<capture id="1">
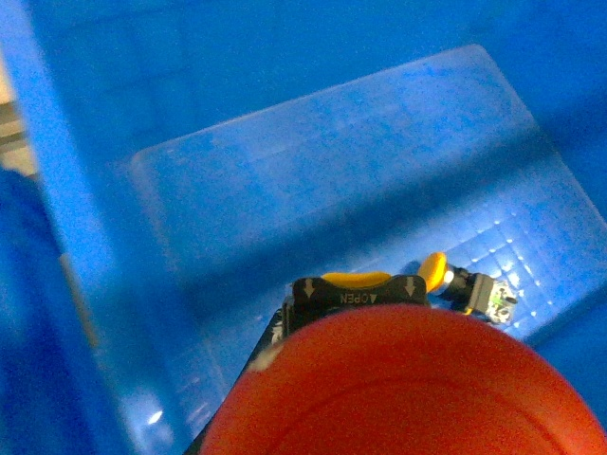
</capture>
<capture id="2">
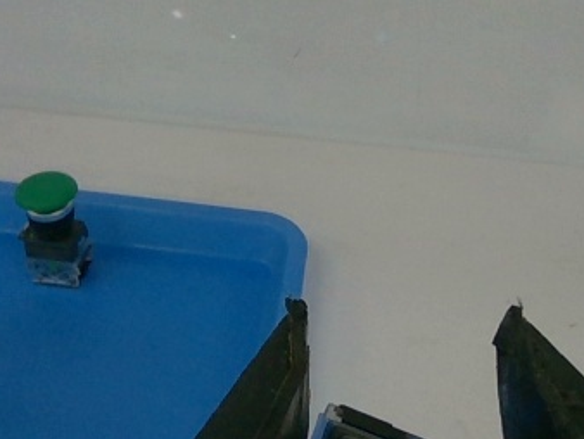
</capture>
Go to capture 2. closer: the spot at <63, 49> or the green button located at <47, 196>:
green button located at <47, 196>
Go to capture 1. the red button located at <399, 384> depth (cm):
6
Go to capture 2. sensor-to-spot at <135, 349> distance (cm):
45
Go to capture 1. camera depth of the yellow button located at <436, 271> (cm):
30
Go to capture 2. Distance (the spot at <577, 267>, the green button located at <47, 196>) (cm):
39
